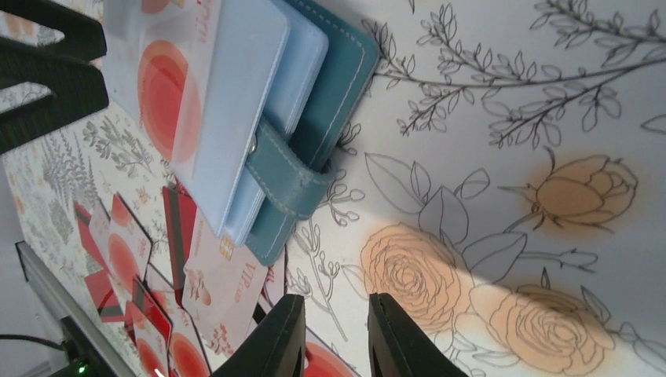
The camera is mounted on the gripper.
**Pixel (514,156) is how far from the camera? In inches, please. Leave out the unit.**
3.4

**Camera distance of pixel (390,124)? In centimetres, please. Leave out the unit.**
10.4

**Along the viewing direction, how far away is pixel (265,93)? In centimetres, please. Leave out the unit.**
10.7

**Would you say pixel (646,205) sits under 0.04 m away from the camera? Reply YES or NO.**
NO

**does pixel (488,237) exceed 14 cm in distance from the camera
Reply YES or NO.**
NO

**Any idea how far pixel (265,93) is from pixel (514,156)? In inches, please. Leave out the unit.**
3.0

